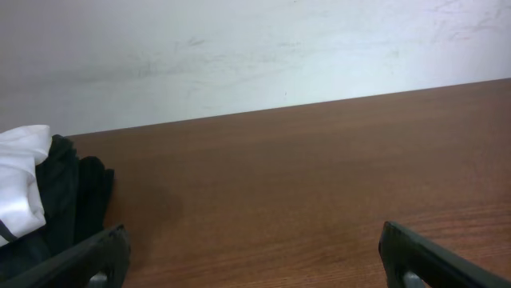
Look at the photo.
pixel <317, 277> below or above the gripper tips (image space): below
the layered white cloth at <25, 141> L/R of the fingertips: left
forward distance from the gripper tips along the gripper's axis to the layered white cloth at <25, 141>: 20.9 centimetres
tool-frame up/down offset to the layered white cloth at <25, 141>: 6.1 centimetres down
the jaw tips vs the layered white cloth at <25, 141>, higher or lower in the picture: lower
